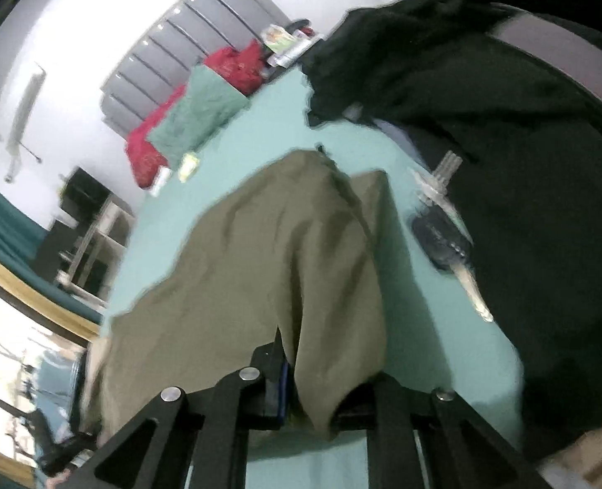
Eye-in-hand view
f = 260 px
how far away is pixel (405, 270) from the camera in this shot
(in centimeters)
roughly 21.1 cm
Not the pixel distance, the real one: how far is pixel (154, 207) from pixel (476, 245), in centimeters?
roughly 125.9 cm
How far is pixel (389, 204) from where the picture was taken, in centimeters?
roughly 25.9 cm
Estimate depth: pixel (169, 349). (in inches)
roughly 10.3 in
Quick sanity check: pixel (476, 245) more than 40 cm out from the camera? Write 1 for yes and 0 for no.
0
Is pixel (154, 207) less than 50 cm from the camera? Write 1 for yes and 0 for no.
0
